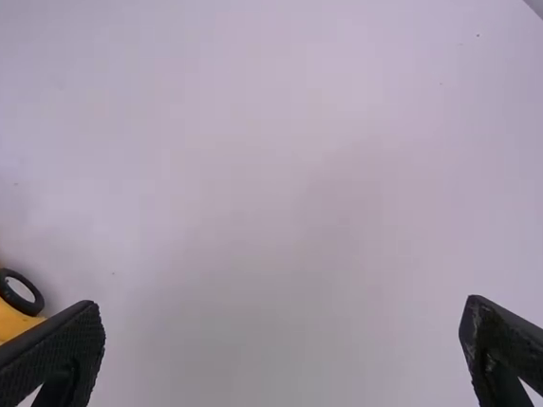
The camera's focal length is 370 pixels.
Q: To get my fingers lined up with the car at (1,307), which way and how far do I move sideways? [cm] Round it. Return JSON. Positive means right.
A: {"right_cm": -11}
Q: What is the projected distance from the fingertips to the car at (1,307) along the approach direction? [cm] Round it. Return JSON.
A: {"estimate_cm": 4}
